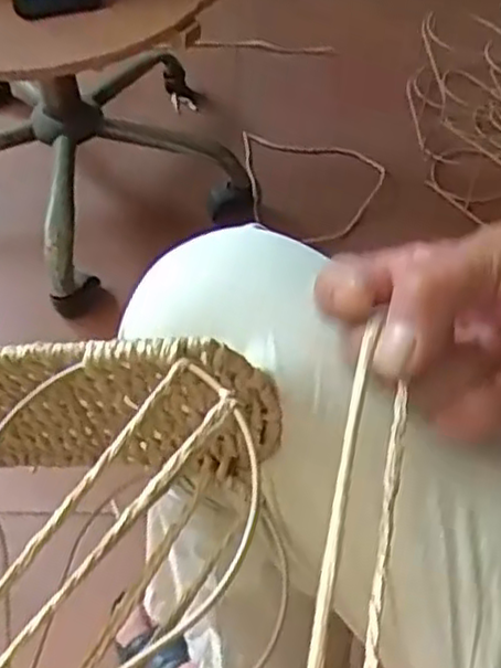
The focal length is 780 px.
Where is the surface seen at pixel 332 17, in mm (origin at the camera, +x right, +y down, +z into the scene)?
(138, -535, 1266)

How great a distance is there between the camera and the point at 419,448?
0.341 metres

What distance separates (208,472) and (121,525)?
0.123 metres

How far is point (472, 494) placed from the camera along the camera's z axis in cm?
34.0

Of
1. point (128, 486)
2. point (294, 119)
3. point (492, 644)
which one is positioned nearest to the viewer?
point (492, 644)

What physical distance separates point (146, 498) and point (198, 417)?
0.262 feet

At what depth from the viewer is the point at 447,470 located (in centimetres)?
34.1

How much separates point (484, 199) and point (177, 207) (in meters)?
0.432

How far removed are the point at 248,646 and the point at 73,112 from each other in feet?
2.335

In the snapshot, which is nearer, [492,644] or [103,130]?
[492,644]

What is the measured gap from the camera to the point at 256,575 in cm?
43.9

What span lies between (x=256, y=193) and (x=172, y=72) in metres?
0.256

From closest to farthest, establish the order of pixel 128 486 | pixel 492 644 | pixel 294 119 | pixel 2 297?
1. pixel 492 644
2. pixel 128 486
3. pixel 2 297
4. pixel 294 119

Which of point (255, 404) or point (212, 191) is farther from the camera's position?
point (212, 191)

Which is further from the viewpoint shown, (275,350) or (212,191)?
(212,191)

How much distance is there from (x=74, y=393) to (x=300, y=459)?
0.110 metres

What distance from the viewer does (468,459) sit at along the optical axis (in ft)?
1.116

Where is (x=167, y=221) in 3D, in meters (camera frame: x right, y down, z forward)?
(-0.113, -0.153, 1.049)

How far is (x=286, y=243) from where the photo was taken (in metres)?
0.397

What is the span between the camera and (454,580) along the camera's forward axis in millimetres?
343

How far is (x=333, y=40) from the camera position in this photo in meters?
1.253

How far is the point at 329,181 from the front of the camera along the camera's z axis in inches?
42.82

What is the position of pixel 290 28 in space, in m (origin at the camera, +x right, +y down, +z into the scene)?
(0.067, -0.509, 1.252)
